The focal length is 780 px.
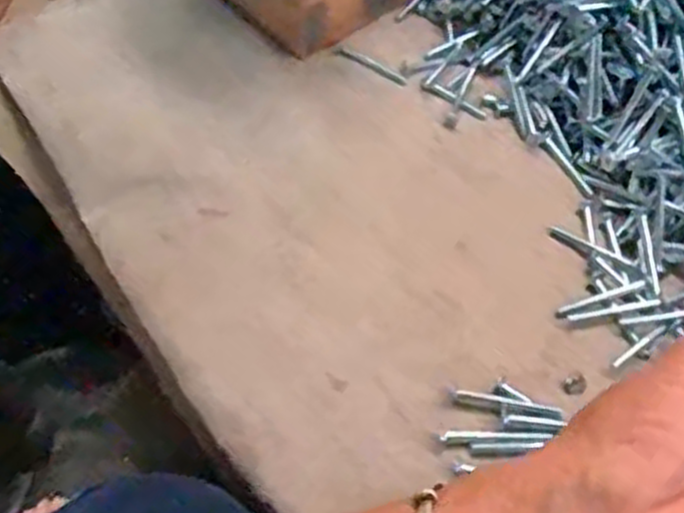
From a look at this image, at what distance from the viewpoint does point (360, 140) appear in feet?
1.62

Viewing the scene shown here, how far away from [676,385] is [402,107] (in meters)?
0.31

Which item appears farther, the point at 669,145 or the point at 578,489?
the point at 669,145

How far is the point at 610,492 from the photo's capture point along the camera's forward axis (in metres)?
0.24

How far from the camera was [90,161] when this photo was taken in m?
0.48

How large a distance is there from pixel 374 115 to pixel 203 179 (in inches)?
4.67

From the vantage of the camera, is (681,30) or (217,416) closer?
(217,416)

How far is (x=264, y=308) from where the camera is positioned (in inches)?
16.75

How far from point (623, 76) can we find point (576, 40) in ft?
0.13

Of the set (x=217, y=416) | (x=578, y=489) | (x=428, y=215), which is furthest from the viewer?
(x=428, y=215)

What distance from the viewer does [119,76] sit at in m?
0.51

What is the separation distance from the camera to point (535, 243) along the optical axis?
1.501ft

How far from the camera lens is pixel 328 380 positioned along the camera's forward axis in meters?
0.40

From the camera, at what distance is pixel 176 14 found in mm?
546

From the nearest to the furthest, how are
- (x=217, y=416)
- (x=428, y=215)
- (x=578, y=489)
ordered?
1. (x=578, y=489)
2. (x=217, y=416)
3. (x=428, y=215)

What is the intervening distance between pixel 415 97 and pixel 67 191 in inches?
8.99

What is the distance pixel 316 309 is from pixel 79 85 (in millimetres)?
223

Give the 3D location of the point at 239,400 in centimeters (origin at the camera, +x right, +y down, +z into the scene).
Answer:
(-4.9, 6.9, 39.5)

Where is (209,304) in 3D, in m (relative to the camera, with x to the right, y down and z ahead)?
(-0.069, 0.024, 0.427)

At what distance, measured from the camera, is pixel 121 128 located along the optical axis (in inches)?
19.51

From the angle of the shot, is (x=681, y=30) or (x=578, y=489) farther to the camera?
(x=681, y=30)

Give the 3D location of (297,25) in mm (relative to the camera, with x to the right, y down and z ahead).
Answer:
(-29, -157, 524)

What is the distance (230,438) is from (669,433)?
0.21 metres
